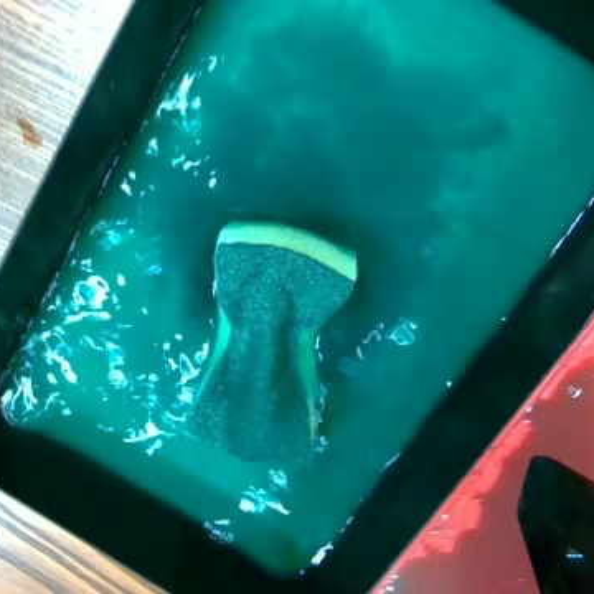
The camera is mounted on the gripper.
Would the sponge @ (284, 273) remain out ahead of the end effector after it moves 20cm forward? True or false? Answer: False
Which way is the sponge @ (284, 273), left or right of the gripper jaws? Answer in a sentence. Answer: To reach the sponge @ (284, 273), the hand has to go right.
